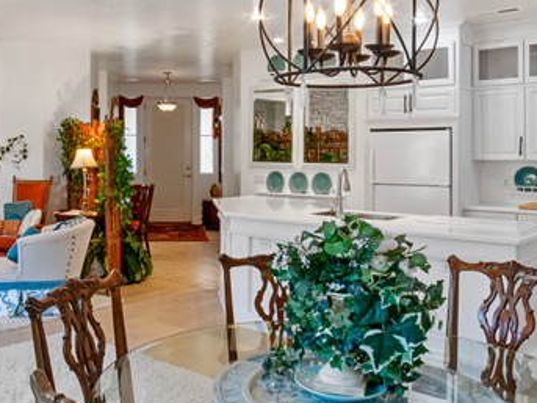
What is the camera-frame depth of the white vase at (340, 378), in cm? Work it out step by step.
Edge pixels: (314, 377), (367, 386)
Actual size across the line of sight ≈ 14.3 cm
Apparent size = √((367 - 314)² + (386 - 377)²) = 54 px
Focal length ≈ 690 px
Distance = focal length · actual size / apparent size = 690 · 14.3 / 54 = 182.7 cm
